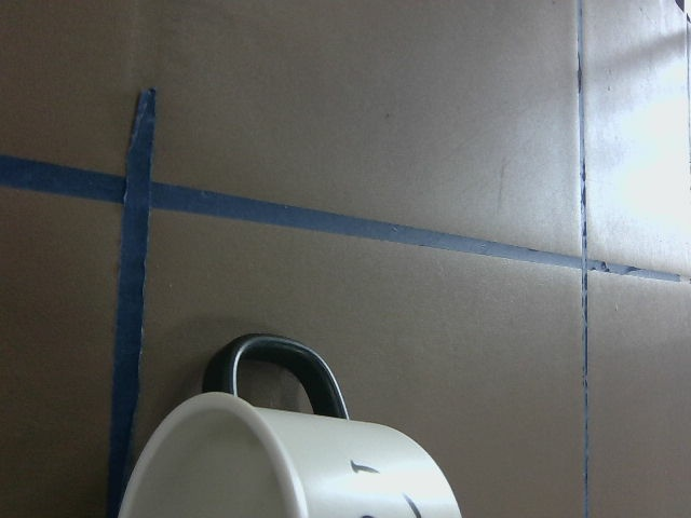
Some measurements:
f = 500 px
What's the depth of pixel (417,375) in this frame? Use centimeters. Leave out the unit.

28.7

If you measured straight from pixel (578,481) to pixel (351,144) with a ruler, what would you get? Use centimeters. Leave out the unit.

35.7

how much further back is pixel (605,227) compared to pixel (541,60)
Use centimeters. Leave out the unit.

8.0

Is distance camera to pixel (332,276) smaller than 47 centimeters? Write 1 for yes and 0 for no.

1

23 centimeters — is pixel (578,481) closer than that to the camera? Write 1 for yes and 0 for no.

0

